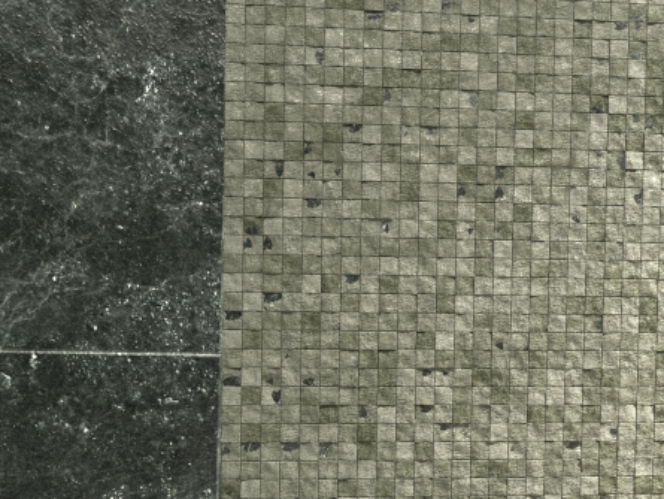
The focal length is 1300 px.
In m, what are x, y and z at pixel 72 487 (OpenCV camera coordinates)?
(-0.26, 0.25, 1.53)

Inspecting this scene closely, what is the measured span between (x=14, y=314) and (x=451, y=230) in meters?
0.46

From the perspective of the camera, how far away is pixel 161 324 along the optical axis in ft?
4.92

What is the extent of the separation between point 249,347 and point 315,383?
8 centimetres

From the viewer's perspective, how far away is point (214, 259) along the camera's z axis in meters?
1.49

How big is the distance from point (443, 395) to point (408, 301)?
111mm

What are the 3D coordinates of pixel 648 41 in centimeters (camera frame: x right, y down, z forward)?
(34, -23, 141)

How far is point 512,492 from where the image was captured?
4.81 feet

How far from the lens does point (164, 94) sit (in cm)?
148

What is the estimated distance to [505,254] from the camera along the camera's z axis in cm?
145

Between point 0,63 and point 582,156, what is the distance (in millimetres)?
610

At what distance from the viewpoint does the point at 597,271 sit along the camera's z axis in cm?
144

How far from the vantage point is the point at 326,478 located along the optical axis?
58.7 inches

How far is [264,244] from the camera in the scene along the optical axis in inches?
58.2

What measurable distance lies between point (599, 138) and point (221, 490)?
1.84 feet

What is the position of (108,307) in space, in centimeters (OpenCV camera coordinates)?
(-23, 6, 150)

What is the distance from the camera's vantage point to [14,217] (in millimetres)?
1507

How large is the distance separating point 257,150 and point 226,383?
10.0 inches
